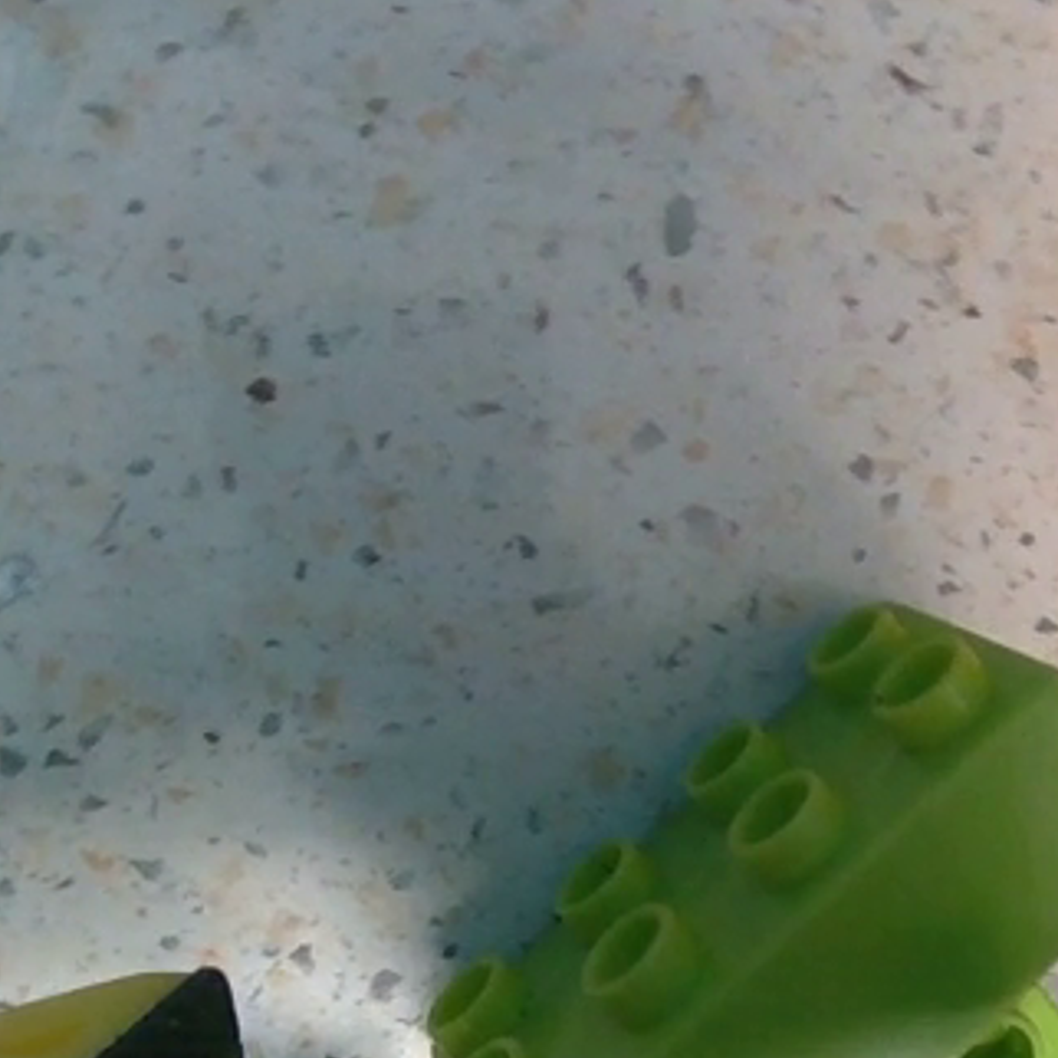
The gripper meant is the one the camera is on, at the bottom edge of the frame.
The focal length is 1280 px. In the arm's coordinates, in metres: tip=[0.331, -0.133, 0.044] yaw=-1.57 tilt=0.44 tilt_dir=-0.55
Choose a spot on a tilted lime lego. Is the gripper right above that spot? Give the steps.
Tilted lime lego: pixel (754, 938)
Going straight down, the gripper lands at: (658, 1018)
Offset right in the image ≈ 0.007 m
Offset up in the image ≈ 0.005 m
Image right, in the arm's axes = (cos(yaw), sin(yaw)) = (cos(-1.57), sin(-1.57)) = (0.001, -1.000)
Image up, in the arm's axes = (-sin(yaw), cos(yaw)) = (1.000, 0.001)
Move = offset right * image right + offset up * image up = 0.007 * (0.001, -1.000) + 0.005 * (1.000, 0.001) = (0.005, -0.007) m
Goal = tip + move = (0.331, -0.133) + (0.005, -0.007) = (0.336, -0.140) m
Length of the move = sqrt(0.005^2 + (-0.007)^2) = 0.009 m
Lined up (within 0.02 m)? 0.009 < 0.02, so yes
